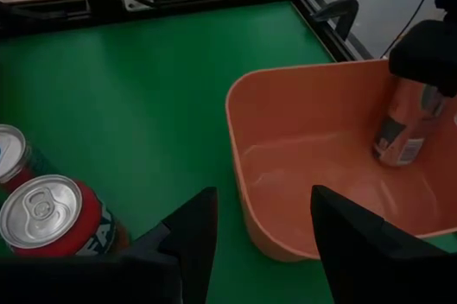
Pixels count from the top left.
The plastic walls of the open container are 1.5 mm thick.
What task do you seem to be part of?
Sorting items into a container
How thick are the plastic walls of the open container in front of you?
The container's plastic walls are 1.5 mm thick.
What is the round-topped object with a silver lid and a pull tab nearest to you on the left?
It is a drink can.
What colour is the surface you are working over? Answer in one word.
Green
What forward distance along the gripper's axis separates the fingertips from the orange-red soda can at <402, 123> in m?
0.211 m or so.
